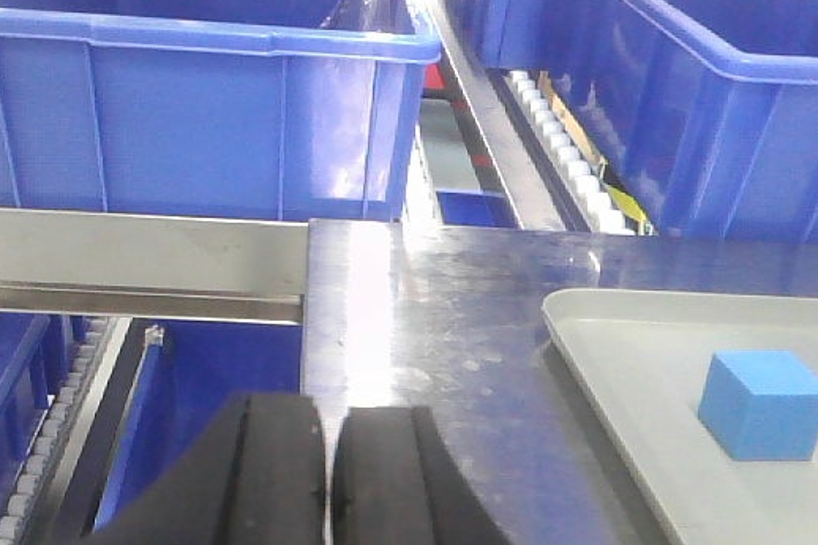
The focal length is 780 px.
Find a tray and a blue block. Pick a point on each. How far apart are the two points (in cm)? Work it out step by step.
Tray: pixel (750, 526), depth: about 30.3 cm
Blue block: pixel (765, 405), depth: about 32.6 cm
Difference in the image plane: about 4.7 cm
Depth difference = 32.6 - 30.3 = 2.3 cm
Total distance = sqrt(difference in the image plane^2 + depth difference^2) = sqrt(4.7^2 + 2.3^2) = 5.2 cm
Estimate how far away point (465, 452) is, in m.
0.343
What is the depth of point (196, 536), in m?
0.080
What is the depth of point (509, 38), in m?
1.021
